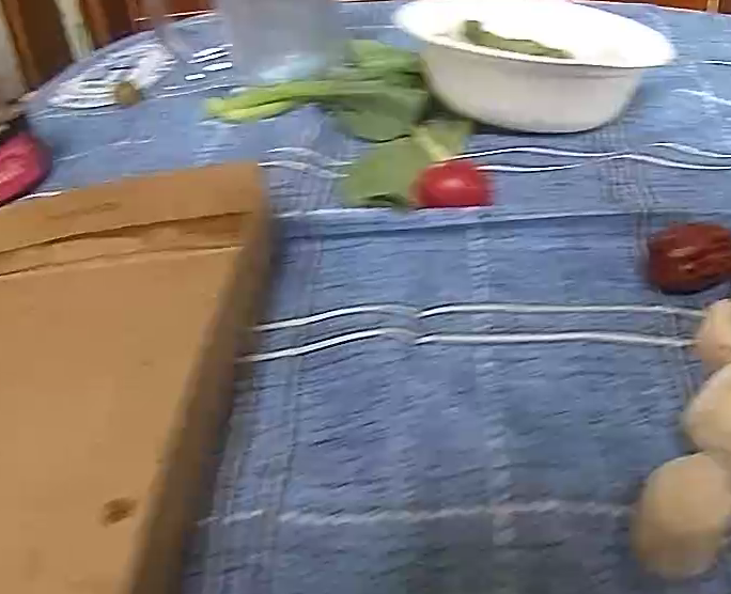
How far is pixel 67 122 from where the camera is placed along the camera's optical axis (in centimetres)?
47.9

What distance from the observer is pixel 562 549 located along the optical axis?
166mm

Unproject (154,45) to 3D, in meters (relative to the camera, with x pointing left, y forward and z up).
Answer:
(0.199, 0.562, 0.239)

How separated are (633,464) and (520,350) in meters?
0.058

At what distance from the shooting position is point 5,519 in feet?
0.654

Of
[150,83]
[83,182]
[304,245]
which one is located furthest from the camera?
[150,83]

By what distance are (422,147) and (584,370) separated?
0.546 feet

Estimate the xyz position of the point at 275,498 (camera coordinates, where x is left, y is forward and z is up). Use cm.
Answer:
(2.9, 19.4, -6.1)

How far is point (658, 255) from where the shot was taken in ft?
0.760

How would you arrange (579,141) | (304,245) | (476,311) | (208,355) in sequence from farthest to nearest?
(579,141) > (304,245) > (476,311) > (208,355)

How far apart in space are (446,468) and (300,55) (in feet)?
1.010

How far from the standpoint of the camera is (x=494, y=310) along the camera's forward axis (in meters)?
0.241

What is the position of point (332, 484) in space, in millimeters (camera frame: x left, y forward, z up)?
(11, 195, -57)

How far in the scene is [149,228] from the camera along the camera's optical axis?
296 millimetres

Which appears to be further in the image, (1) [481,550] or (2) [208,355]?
(2) [208,355]

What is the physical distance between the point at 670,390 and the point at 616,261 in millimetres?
70

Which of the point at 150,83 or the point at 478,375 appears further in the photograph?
the point at 150,83

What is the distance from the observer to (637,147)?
0.326 m

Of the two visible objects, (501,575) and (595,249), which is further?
(595,249)

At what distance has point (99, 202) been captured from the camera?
0.290m

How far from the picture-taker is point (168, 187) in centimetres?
27.9

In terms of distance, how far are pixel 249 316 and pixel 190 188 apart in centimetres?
7.2
